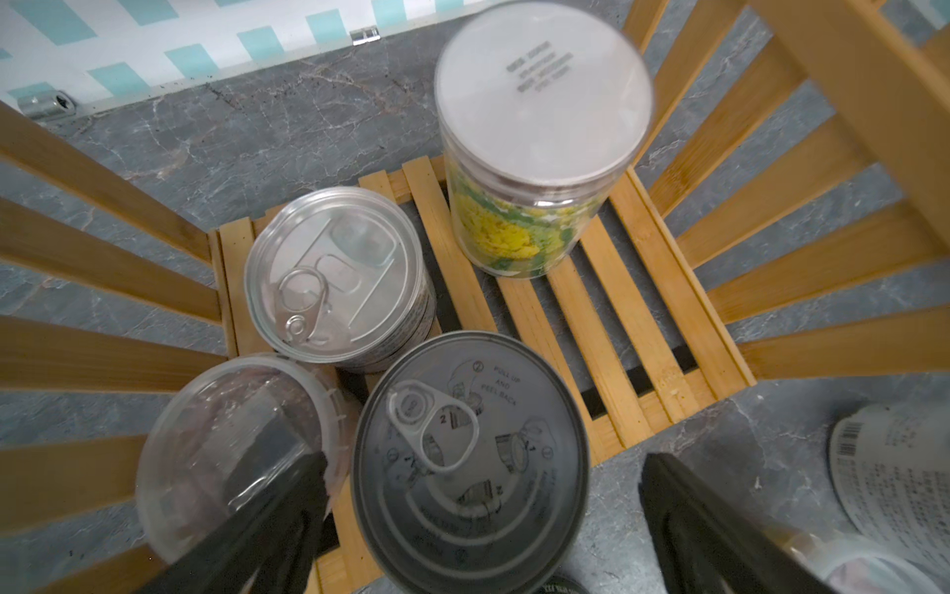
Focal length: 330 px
gripper-frame offset to the shelf jar at column 539, row 118 (cm; positive means left and up and forward):
-2.2, 8.5, 7.4
claw alignment to the back can at column 334, row 272 (cm; positive means left and up):
6.4, 2.8
the shelf cup at column 231, row 453 offset left or right (cm; count left as positive):
9.1
